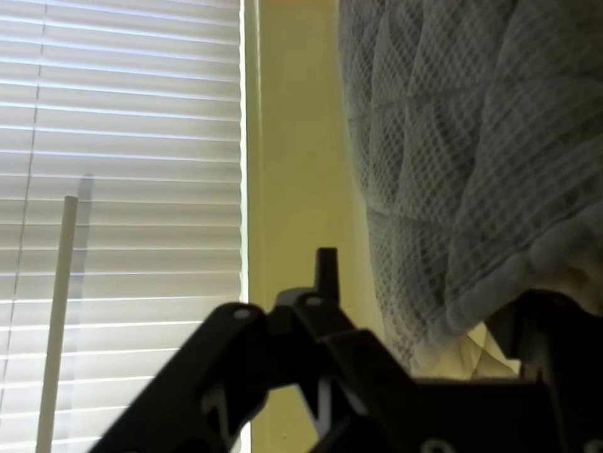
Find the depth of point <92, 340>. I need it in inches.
Somewhere near 14.9 inches.
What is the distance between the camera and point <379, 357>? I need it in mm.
Around 94 millimetres.
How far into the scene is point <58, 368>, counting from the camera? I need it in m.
About 0.361 metres from the camera.
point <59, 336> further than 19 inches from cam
no
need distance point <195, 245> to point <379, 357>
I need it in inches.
I get 13.5 inches.
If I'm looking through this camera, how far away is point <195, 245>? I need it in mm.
417 millimetres from the camera.
